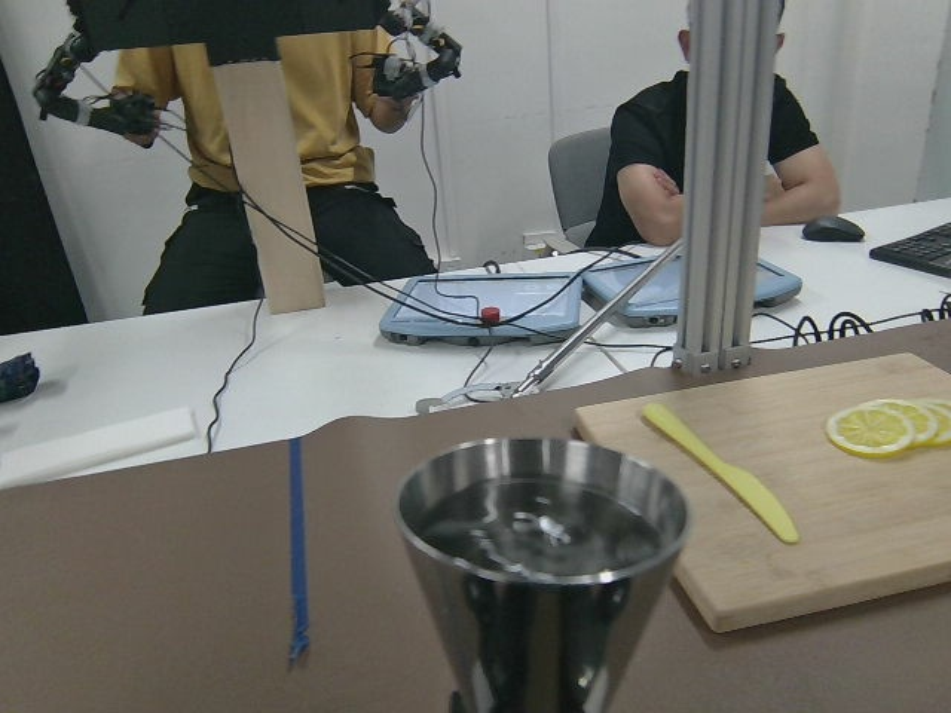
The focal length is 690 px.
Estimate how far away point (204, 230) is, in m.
1.405
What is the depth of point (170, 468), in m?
0.578
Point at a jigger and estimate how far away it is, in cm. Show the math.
Location: (507, 580)
Edge pixels: (416, 575), (669, 575)
Size in the image = 669 - 416 = 253 px
Real size ~ 7.0 cm
Depth = focal length * real size / size in the image = 690 * 7.0 / 253 = 19.1 cm
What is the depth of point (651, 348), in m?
0.952
